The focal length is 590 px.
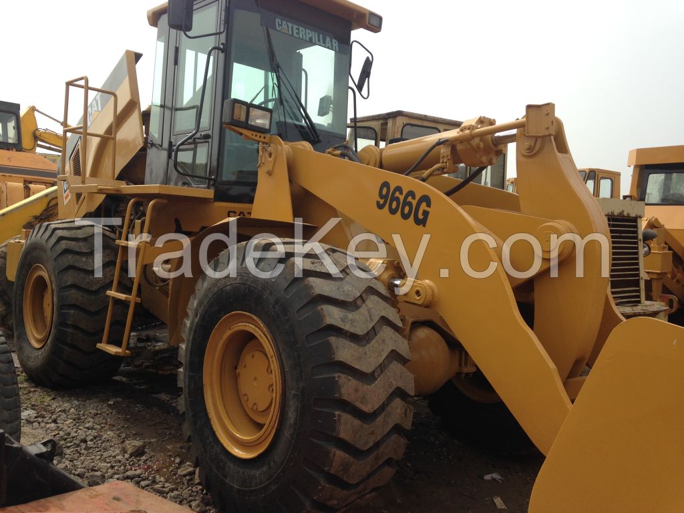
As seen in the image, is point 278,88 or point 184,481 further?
point 278,88

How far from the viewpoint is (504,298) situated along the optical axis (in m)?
2.52

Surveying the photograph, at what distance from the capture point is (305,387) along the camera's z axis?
237 cm

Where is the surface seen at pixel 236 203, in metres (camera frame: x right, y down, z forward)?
(-0.72, -0.36, 3.96)

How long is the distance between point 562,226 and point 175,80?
119 inches

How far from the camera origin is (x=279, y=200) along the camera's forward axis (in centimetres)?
346

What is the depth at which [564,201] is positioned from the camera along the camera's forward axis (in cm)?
279

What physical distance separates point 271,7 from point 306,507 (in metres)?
3.12

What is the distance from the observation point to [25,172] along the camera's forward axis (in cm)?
1249

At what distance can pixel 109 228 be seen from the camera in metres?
5.36

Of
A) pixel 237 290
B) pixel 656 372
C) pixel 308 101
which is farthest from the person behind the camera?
pixel 308 101

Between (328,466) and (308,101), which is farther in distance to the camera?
(308,101)

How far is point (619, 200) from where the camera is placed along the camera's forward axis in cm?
354

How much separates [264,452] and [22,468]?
0.98m

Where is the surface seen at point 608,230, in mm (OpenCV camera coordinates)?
(1258, -125, 2771)

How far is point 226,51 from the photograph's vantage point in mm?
3754

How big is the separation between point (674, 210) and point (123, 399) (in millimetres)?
8554

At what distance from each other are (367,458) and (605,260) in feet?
4.58

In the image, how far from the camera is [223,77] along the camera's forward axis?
3.77m

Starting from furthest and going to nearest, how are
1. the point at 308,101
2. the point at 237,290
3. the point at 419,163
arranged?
the point at 308,101
the point at 419,163
the point at 237,290

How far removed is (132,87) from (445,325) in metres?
3.55

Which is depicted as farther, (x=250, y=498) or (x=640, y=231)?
(x=640, y=231)

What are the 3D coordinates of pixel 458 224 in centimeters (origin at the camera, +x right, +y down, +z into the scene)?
(54, -15, 274)
